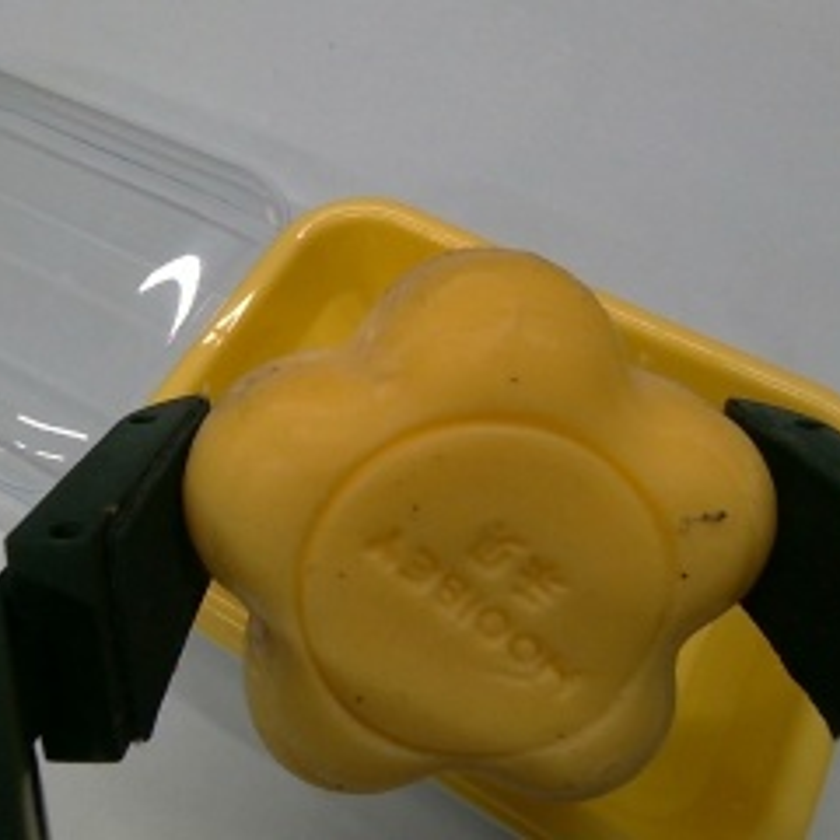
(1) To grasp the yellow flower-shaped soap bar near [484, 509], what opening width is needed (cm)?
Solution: 5.3cm
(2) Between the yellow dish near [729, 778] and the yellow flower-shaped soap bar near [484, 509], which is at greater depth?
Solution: The yellow dish
